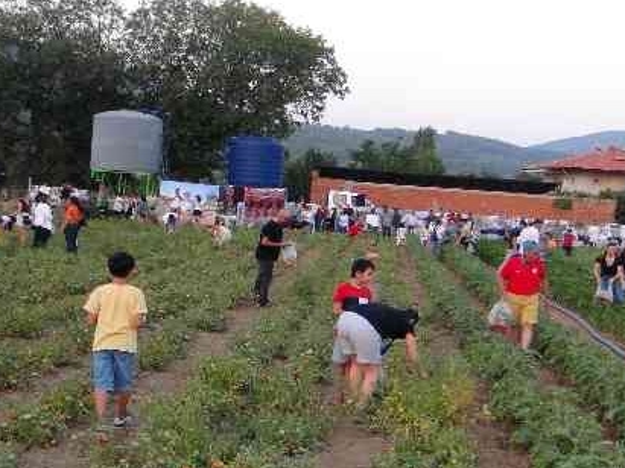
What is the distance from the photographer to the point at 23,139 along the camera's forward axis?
5200cm

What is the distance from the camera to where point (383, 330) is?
8756mm

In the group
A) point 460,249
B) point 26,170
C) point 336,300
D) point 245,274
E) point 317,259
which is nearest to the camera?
point 336,300

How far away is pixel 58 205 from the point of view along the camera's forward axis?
117 feet

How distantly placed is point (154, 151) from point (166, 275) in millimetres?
25596

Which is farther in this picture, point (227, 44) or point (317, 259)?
point (227, 44)

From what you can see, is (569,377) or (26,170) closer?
(569,377)

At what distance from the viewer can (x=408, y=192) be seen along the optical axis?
58219 mm

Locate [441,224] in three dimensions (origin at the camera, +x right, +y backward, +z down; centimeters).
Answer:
(474, -3537, -36)

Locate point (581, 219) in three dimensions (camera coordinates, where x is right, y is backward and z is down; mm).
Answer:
(15835, -56867, -848)

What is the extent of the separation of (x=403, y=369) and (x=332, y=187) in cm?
4834

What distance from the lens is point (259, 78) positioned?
181 feet

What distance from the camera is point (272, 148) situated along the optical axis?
4544 centimetres

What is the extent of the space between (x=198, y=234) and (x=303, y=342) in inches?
786

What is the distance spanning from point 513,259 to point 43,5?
1738 inches

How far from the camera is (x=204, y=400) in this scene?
8.02m

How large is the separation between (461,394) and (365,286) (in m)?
1.38

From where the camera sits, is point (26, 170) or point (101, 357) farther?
point (26, 170)

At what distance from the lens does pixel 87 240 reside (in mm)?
26157

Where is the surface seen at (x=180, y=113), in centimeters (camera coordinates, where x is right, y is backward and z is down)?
(-721, -5250, -659)

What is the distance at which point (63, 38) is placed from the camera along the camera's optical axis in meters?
50.5

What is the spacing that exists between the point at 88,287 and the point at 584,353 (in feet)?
28.5

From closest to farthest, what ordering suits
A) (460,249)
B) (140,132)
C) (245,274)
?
(245,274)
(460,249)
(140,132)
